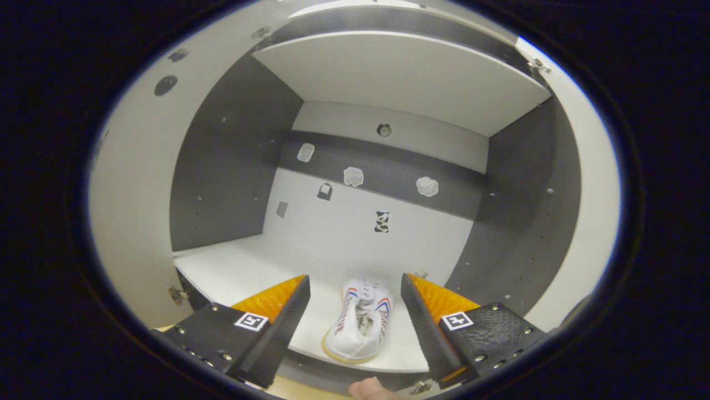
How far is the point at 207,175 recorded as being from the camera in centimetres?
22.4

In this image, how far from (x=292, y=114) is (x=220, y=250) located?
403mm

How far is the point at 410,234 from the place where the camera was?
1.178 feet

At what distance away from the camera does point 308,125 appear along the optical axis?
1.316 feet

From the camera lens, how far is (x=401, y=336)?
0.184 metres

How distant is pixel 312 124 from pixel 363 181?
216mm

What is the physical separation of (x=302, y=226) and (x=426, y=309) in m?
0.370

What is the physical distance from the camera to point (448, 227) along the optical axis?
340 millimetres

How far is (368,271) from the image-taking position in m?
0.380

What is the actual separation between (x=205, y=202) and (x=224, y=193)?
0.166 feet

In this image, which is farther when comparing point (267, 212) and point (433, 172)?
point (267, 212)

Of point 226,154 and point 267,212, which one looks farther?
point 267,212

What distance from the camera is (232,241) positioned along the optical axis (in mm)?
334

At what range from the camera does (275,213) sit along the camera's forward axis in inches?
16.80

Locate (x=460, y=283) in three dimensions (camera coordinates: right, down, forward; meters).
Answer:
(0.208, 0.179, 0.276)

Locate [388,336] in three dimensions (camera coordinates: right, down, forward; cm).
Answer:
(4.5, 21.1, 18.2)

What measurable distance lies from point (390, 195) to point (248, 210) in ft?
1.080

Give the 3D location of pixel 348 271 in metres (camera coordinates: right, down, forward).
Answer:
(-0.018, 0.178, 0.390)

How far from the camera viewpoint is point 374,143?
1.217ft

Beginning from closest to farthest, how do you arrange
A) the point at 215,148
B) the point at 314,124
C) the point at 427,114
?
the point at 215,148, the point at 427,114, the point at 314,124

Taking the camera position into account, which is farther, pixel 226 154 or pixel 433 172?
pixel 433 172

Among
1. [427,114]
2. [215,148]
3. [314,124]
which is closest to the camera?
[215,148]

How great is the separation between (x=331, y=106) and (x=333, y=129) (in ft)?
0.272
